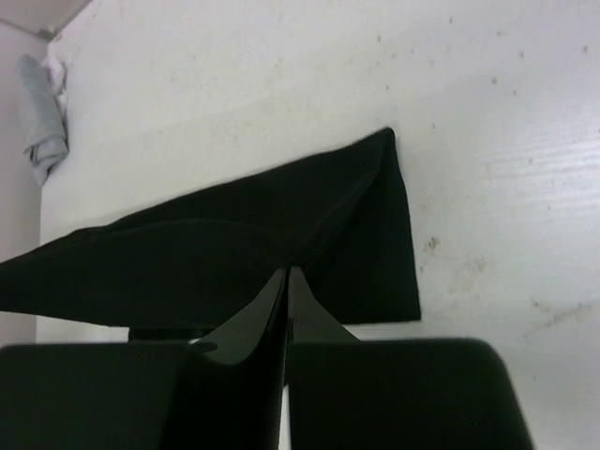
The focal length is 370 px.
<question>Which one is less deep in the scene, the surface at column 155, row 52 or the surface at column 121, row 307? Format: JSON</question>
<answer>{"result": "surface at column 121, row 307"}</answer>
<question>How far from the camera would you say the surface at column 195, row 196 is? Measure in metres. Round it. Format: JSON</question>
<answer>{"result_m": 0.38}</answer>
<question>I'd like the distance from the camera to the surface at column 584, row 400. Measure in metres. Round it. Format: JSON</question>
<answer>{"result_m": 0.19}</answer>
